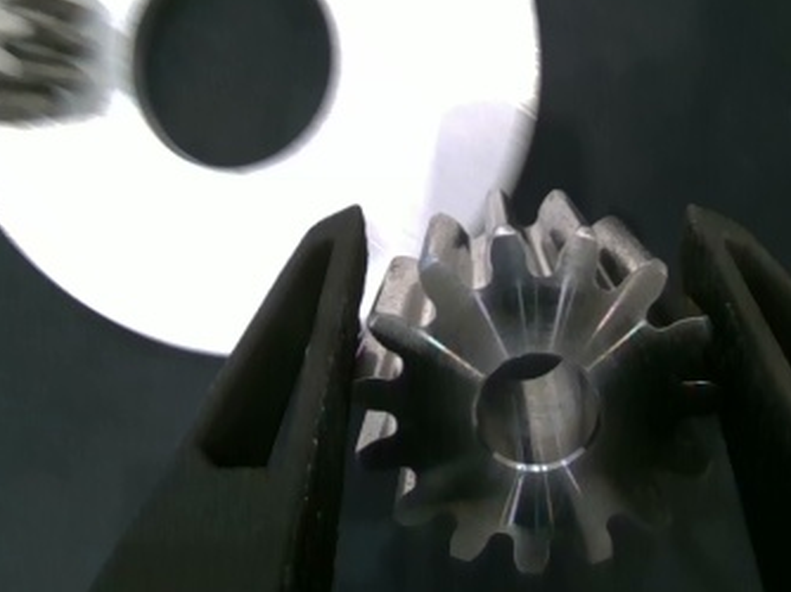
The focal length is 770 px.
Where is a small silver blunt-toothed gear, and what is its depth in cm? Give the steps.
Pixel: (526, 387)
Opposite edges: (525, 569), (538, 216)
Span in the image = sqrt((538 - 525)**2 + (569 - 216)**2) = 353 px
Real span ~ 4.8 cm
Distance from the camera = focal length * real span / span in the image = 770 * 4.8 / 353 = 10.5 cm
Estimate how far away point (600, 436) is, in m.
0.099
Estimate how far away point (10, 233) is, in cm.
18.3
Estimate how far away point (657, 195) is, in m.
0.182
